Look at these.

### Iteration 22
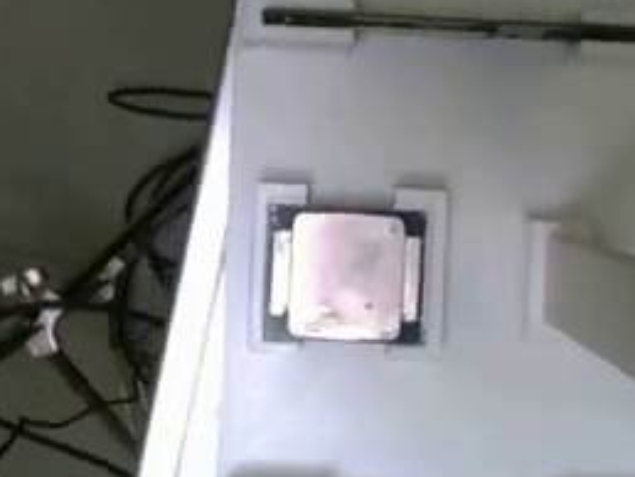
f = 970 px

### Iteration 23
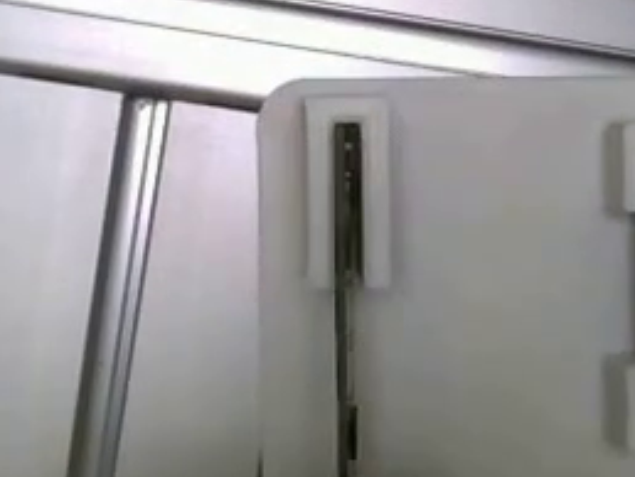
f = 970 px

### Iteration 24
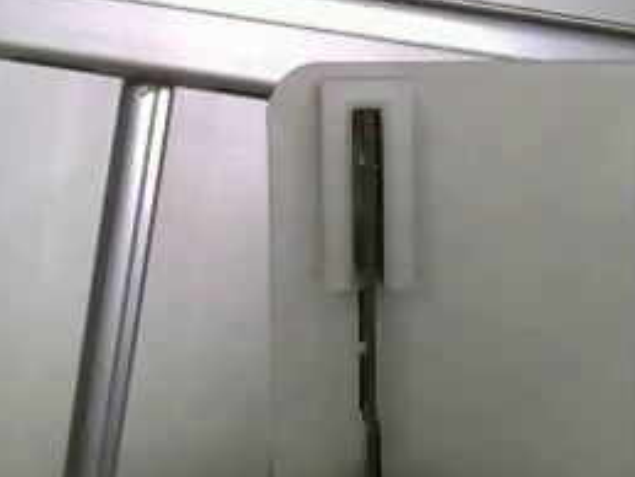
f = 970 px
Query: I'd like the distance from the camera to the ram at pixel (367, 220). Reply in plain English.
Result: Approximately 15.8 centimeters.
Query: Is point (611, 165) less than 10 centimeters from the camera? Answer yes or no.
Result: No
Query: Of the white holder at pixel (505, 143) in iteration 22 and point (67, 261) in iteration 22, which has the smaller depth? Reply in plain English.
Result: The nearer one is the white holder at pixel (505, 143) in iteration 22.
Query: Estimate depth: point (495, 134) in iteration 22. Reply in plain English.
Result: Depth: 33.6 centimeters.
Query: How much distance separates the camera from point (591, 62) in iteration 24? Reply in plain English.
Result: Somewhere near 18.1 centimeters.
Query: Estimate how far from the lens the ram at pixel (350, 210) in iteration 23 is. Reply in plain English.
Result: 17.3 centimeters from the camera.
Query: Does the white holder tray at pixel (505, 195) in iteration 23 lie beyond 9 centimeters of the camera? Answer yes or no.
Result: Yes
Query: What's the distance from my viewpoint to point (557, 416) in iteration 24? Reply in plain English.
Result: Looks like 18.4 centimeters.
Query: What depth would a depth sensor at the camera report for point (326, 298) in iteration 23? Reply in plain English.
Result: About 19.9 centimeters from the camera.
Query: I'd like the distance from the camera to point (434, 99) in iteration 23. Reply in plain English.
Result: 19.7 centimeters or so.
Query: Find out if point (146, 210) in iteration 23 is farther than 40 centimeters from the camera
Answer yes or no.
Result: No
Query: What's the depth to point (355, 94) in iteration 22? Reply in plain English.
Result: Around 33.4 centimeters.
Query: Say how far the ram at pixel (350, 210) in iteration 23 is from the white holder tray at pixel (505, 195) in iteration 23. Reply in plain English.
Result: My estimate is 4.1 centimeters.
